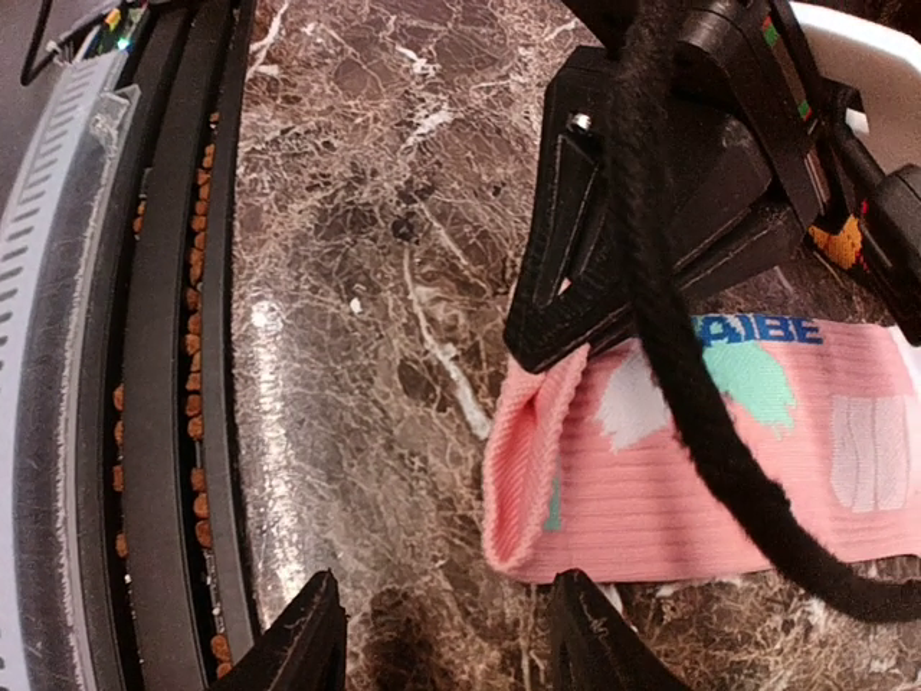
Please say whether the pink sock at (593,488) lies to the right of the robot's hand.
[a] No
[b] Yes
b
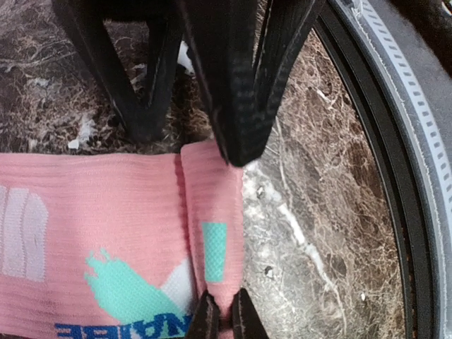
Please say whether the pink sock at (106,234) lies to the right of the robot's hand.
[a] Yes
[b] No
b
